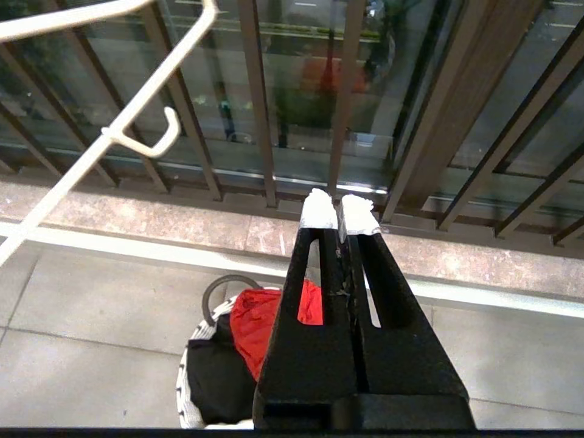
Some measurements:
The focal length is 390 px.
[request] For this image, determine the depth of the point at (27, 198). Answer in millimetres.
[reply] 1029 millimetres
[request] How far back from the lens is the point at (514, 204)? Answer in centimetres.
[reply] 80.7 centimetres
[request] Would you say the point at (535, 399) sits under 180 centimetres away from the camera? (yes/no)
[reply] yes
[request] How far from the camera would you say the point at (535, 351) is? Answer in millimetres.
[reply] 1052 millimetres
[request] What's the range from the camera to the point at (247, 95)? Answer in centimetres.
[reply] 65.5 centimetres
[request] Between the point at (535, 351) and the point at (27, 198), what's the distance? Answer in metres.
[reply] 1.422 metres
